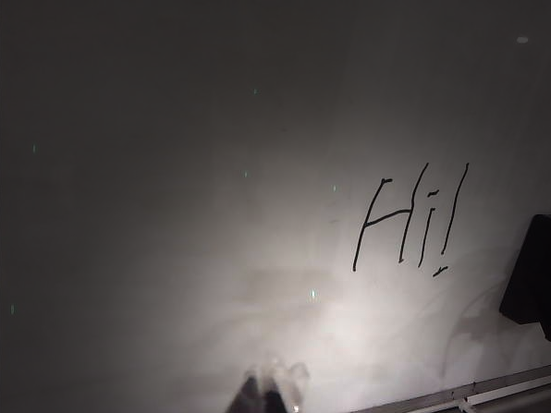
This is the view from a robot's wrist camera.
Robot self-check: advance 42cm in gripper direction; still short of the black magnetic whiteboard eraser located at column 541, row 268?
nope

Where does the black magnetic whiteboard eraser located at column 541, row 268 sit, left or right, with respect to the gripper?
right

